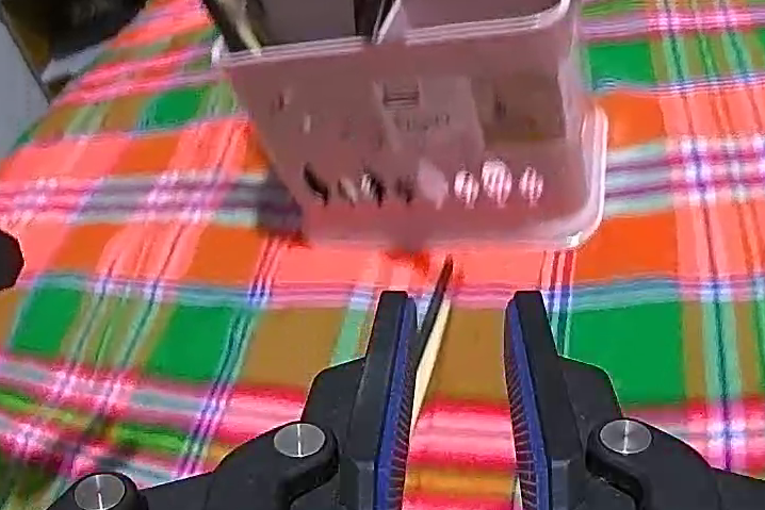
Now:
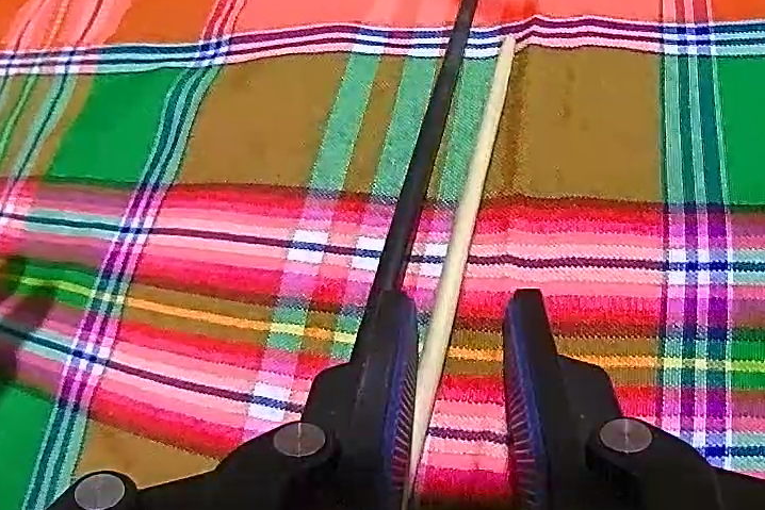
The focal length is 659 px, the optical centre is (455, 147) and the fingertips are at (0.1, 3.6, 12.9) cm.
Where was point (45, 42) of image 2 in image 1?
[132, 273]
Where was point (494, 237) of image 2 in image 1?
[427, 417]
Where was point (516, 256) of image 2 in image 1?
[440, 429]
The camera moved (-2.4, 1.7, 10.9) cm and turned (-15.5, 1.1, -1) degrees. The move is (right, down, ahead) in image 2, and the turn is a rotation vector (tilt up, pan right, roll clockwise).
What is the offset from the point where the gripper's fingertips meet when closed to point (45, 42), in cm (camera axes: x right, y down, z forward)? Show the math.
Same point in image 1: (132, 273)
Lens distortion: too large to triangulate
Depth by eye ≈ 21.8 cm
Right of the camera ≈ -16.0 cm
Down from the camera ≈ -4.1 cm
Offset = (right, down, depth) - fingertips = (-16.0, -4.1, 21.8) - (0.1, 3.6, 12.9) = (-16.1, -7.7, 8.9) cm
Between the fingers? no
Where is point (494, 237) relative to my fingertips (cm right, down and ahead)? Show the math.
Same point in image 1: (427, 417)
Lens distortion: large, but it has little effect on this depth
Without the rotation = (427, 417) rotated by (15.5, -1.1, 1) degrees = (414, 225)
Shift in x = 414 - 494 = -80 px
Pixels from centre = 414 - 455 = -41 px
Depth = (focal length · move right - pixels from centre · move ahead) / shift = (659 · (-2.4) - (-41) · 10.9) / (-80) = (-1581.6 - (-446.9)) / (-80) = -1134.7 / (-80) = 14.2 cm
Right of the camera = (x - centre x) · depth / focal length = (494 - 455) · 14.2 / 659 = 0.8 cm
Down from the camera = (y - centre y) · depth / focal length = (237 - 147) · 14.2 / 659 = 1.9 cm
Offset = (right, down, depth) - fingertips = (0.8, 1.9, 14.2) - (0.1, 3.6, 12.9) = (0.7, -1.7, 1.3) cm
Between the fingers? no
